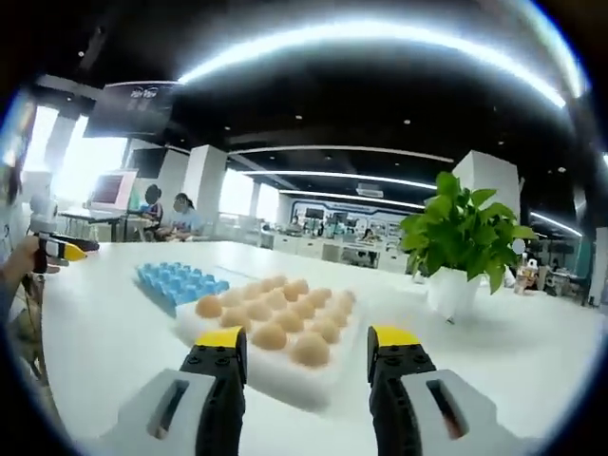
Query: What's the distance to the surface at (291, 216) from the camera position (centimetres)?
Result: about 588.5 cm
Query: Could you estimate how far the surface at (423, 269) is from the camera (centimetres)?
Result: about 40.3 cm
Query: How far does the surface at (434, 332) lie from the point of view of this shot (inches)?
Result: about 12.4 in
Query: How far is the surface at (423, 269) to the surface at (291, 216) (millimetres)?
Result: about 5567 mm
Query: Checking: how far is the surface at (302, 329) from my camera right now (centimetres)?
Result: about 25.0 cm
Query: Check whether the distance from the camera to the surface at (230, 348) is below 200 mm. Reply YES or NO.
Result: YES
